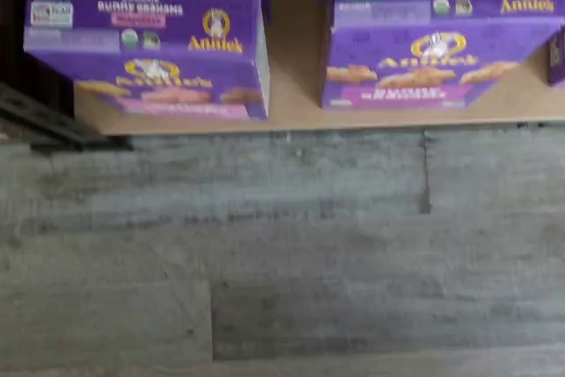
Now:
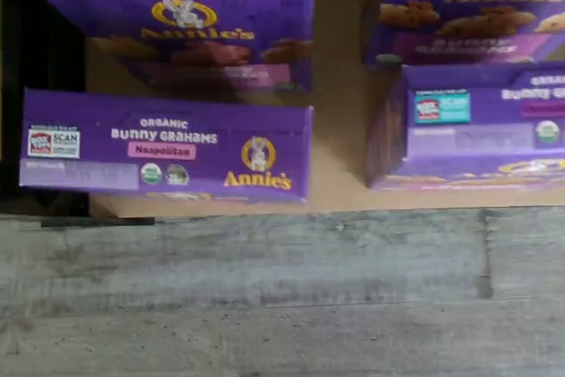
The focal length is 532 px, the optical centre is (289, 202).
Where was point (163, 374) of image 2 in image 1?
[141, 284]
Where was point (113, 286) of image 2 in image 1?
[94, 207]
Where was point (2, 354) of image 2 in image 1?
out of view
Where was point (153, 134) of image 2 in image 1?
[131, 6]
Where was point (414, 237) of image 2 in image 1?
[364, 161]
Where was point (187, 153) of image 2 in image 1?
[159, 21]
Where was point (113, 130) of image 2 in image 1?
[100, 3]
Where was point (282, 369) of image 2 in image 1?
[247, 278]
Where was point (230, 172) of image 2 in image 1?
[193, 36]
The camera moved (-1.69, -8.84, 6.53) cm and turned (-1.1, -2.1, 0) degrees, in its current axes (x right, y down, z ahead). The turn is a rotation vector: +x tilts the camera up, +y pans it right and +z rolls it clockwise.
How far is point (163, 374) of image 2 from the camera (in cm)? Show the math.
In image 1: (141, 284)
Lens distortion: small
Corrected for the turn = (141, 284) rotated by (1.1, 2.1, 0) degrees = (162, 273)
Disparity in y = 273 - 374 = -101 px
Pixels from centre = 273 - 202 = 71 px
Depth = (focal length · move down - pixels from centre · move ahead) / disparity = (532 · (-8.84) - 71 · 6.53) / (-101) = (-4702.88 - 463.63) / (-101) = -5166.51 / (-101) = 51.2 cm
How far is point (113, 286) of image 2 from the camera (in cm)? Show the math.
In image 1: (94, 207)
Lens distortion: small
Corrected for the turn = (94, 207) rotated by (1.1, 2.1, 0) degrees = (116, 197)
Disparity in y = 197 - 286 = -89 px
Pixels from centre = 197 - 202 = -5 px
Depth = (focal length · move down - pixels from centre · move ahead) / disparity = (532 · (-8.84) - (-5) · 6.53) / (-89) = (-4702.88 - (-32.65)) / (-89) = -4670.23 / (-89) = 52.5 cm
